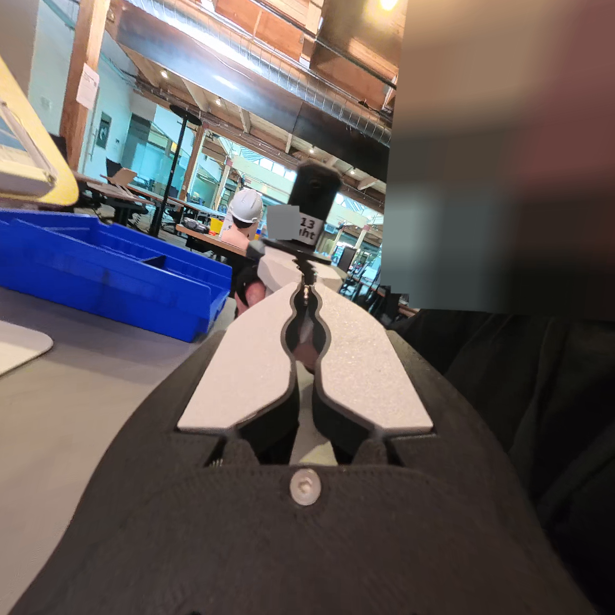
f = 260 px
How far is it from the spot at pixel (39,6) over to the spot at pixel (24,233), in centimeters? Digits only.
690.1
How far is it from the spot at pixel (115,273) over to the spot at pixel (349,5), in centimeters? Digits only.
384.3
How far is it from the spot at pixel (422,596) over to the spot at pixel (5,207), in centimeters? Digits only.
295.0
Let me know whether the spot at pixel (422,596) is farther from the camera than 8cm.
no
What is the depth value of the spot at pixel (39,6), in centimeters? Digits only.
395.9
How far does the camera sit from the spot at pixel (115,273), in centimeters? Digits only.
35.8
